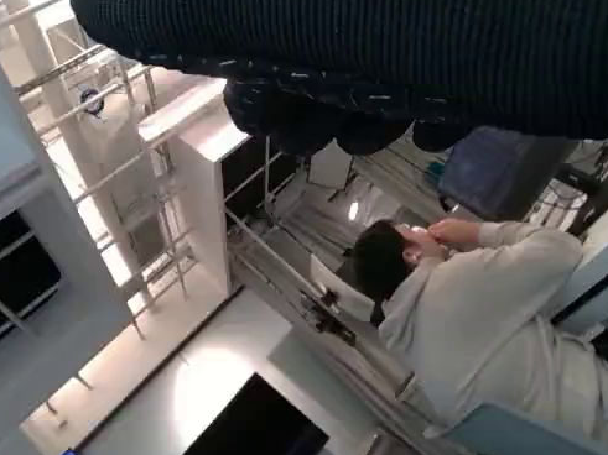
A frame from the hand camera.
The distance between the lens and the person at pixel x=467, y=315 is 111 cm.
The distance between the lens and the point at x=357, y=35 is 6 cm.
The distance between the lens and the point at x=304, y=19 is 6 cm.
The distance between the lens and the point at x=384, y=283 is 126 cm.
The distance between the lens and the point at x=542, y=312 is 111 cm.
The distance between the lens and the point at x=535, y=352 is 108 cm.
